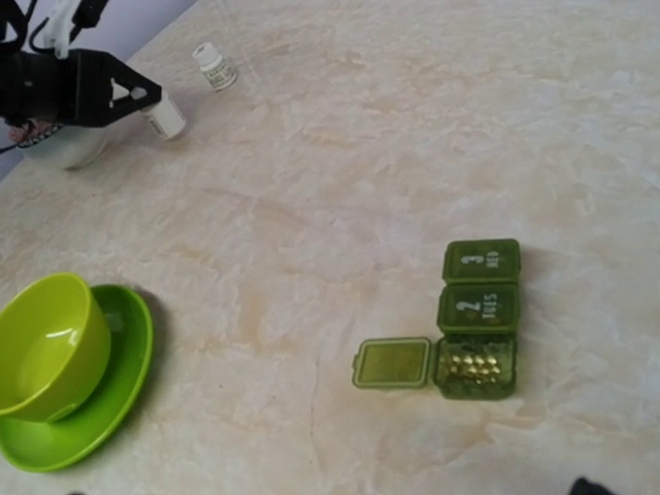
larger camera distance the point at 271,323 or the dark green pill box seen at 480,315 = point at 271,323
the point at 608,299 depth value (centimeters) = 26.0
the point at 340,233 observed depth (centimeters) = 36.3
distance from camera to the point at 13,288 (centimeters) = 48.0
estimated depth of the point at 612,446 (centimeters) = 21.4
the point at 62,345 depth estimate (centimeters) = 37.4
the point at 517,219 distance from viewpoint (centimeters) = 31.7
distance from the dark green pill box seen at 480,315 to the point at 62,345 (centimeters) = 30.5
